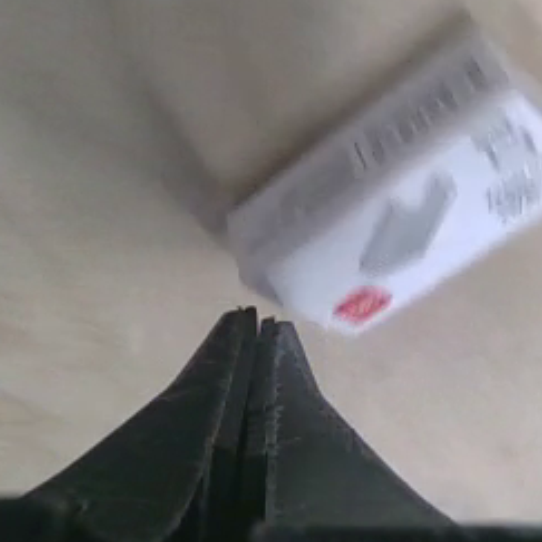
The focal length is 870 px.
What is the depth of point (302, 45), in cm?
13.1
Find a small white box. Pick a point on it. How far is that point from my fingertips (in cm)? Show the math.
Where the fingertips would meet: pixel (258, 329), depth ~ 14.8 cm
Small white box: pixel (453, 166), depth ~ 13.2 cm
Forward = object depth - fingertip depth = 13.2 - 14.8 = -1.6 cm
Right of the fingertips ~ 3.0 cm
Down from the fingertips ~ -2.7 cm
Straight-line distance = sqrt(forward**2 + right**2 + down**2) = sqrt((-1.6)**2 + 3.0**2 + (-2.7)**2) = 4.3 cm
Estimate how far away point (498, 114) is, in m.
0.129
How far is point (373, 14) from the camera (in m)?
0.130
